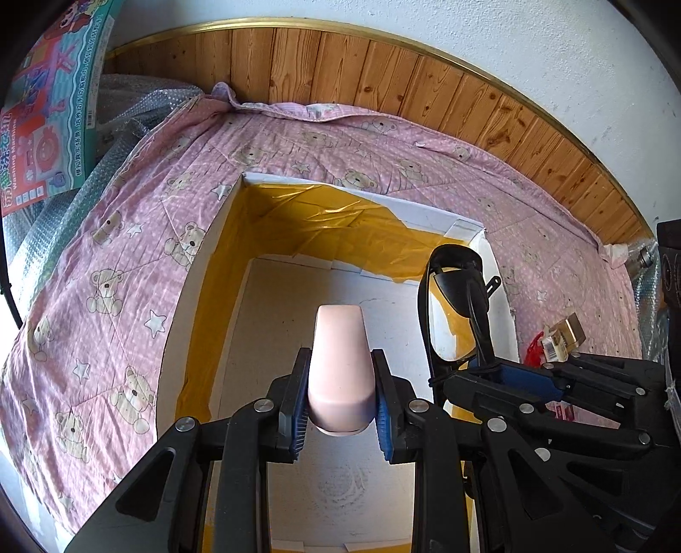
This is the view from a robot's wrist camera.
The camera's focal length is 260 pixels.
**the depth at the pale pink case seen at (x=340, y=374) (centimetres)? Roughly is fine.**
I'd estimate 9 centimetres.

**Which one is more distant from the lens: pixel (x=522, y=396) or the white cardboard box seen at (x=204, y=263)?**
The white cardboard box seen at (x=204, y=263) is more distant.

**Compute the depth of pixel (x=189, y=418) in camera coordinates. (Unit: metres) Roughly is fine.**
0.07 metres or so.

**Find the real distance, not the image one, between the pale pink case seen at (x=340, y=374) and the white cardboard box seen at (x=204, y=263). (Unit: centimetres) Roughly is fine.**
approx 13 centimetres

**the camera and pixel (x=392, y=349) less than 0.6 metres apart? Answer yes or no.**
Yes.

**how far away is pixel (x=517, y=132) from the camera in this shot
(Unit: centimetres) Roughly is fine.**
Pixel (x=517, y=132) sits about 39 centimetres away.

